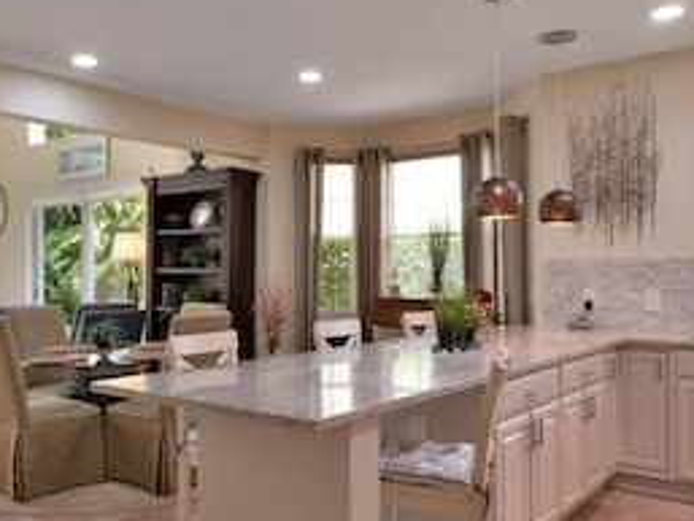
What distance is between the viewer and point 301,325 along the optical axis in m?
6.64

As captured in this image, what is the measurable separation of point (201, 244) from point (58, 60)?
2705 millimetres

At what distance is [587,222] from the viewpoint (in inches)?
196

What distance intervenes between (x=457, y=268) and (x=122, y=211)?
14.2ft

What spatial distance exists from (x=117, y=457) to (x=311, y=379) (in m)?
2.31

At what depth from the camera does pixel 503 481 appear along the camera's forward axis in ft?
9.68

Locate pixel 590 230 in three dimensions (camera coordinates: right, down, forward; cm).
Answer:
(161, -19, 496)

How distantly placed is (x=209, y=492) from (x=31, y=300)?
8.11m

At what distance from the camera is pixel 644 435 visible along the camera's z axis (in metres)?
4.18

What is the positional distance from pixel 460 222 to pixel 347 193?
1197mm

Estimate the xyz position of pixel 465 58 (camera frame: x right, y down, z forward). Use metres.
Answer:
(0.75, -1.32, 4.81)

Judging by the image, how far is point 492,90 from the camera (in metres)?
5.59

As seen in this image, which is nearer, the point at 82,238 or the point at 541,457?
the point at 541,457

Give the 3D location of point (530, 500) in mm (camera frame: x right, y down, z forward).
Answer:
(791, 1062, 3190)

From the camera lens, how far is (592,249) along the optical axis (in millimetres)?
4962

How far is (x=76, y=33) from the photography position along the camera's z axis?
418cm

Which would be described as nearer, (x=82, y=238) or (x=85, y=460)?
(x=85, y=460)

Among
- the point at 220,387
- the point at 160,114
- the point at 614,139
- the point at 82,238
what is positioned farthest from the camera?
the point at 82,238

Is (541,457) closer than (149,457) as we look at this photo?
Yes

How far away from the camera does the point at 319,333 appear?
3619mm

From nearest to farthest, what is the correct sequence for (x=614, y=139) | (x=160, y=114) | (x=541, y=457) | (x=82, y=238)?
1. (x=541, y=457)
2. (x=614, y=139)
3. (x=160, y=114)
4. (x=82, y=238)

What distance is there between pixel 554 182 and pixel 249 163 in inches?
115

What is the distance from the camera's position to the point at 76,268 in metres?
8.98
